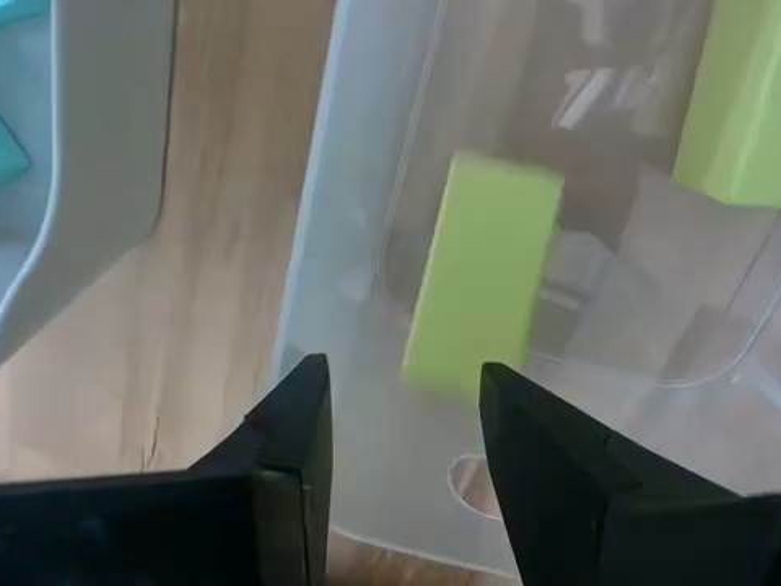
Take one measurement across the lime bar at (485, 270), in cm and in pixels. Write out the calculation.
Actual size ≈ 5.7 cm
Opposite edges: (456, 392), (511, 162)
Size in the image = √((511 - 456)² + (392 - 162)²) = 236 px
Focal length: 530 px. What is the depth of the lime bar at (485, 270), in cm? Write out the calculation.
Distance from the camera = focal length · actual size / size in the image = 530 · 5.7 / 236 = 12.8 cm
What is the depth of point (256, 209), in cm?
16.7
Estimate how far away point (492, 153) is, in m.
0.152
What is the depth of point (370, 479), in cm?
20.5
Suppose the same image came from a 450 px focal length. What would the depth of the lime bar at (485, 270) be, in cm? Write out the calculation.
Distance from the camera = focal length · actual size / size in the image = 450 · 5.7 / 236 = 10.9 cm
